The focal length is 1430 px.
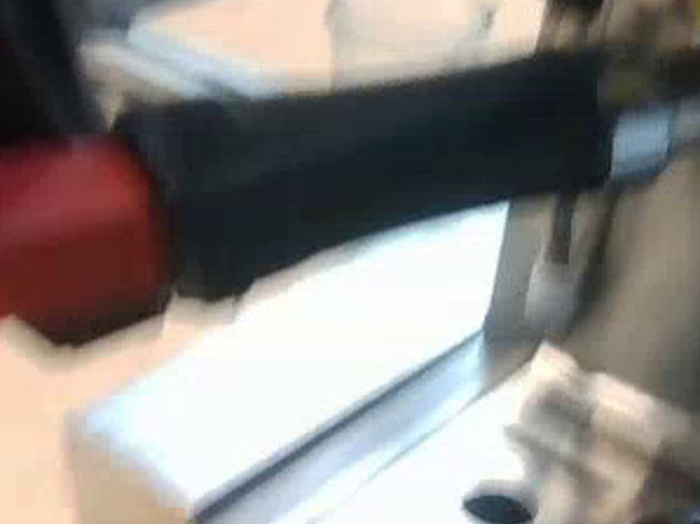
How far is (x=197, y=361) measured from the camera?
396mm

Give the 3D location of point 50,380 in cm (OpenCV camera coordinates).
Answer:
(-9.7, 3.9, 47.1)

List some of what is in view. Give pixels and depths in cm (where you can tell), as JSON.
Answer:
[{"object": "handle", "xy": [364, 164], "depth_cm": 24.8}, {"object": "white block", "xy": [270, 401], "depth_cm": 38.1}, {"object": "measuring glass", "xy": [410, 15]}]

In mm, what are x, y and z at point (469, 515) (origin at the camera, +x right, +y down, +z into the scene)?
(28, 60, 337)

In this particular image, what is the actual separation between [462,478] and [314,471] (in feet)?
0.123

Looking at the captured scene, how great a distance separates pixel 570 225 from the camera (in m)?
0.361

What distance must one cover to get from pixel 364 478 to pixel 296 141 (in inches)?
5.29

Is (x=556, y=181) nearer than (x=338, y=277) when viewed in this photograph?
Yes

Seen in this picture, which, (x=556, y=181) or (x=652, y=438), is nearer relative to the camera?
(x=556, y=181)

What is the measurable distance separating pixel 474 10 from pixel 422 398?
14.6 centimetres

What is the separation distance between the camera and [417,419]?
37.2 centimetres

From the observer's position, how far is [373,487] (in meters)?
0.345

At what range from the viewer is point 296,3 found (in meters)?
0.736

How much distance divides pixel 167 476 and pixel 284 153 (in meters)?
0.143

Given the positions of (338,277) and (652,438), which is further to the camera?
(338,277)

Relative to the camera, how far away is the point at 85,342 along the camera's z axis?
0.748 ft

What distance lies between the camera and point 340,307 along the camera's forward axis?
0.419m

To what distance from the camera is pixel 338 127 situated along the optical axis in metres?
0.245
